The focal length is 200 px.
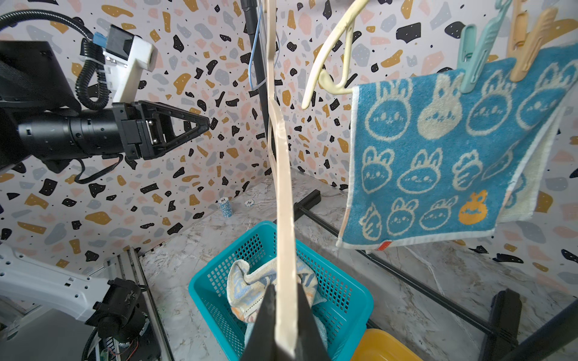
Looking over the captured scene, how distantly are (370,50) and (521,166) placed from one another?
1.515 ft

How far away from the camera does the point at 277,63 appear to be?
2.773 ft

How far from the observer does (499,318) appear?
0.41 m

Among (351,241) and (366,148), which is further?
(351,241)

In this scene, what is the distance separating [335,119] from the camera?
2.504 ft

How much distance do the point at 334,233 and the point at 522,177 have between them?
1.506 ft

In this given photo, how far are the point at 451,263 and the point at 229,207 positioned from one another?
72.5cm

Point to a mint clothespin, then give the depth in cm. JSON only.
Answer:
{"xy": [475, 63], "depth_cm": 19.6}

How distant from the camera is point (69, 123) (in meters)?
0.25

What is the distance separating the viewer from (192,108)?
74.7 cm

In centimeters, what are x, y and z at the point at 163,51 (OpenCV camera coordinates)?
(-38.4, -37.7, 63.9)

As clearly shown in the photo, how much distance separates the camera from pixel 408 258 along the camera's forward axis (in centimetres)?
58.0

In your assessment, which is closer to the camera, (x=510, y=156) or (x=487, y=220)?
(x=510, y=156)

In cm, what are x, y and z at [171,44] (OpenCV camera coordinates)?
(-36.3, -40.2, 64.6)

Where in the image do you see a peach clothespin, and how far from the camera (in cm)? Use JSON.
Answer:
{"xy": [525, 52], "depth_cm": 19.1}

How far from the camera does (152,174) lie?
0.72 metres

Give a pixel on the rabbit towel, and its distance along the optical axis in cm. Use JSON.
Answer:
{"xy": [437, 150], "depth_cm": 24.5}

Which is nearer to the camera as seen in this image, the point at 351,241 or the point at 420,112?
the point at 420,112

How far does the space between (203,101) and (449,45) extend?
0.74 meters

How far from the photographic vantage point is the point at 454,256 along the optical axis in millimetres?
566
